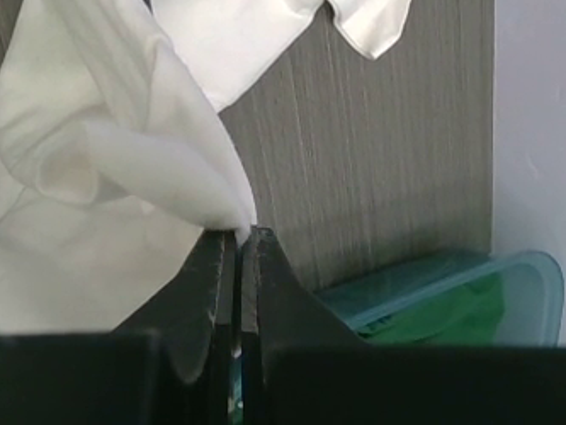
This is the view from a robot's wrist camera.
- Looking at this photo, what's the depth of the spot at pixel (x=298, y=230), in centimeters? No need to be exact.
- 47 centimeters
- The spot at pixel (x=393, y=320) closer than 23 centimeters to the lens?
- No
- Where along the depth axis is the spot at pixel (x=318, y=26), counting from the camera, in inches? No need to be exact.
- 16 inches
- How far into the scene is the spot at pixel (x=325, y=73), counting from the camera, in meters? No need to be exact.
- 0.43 meters
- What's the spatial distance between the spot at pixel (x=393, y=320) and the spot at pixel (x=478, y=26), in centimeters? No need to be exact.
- 23 centimeters
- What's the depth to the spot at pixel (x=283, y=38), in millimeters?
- 381 millimeters
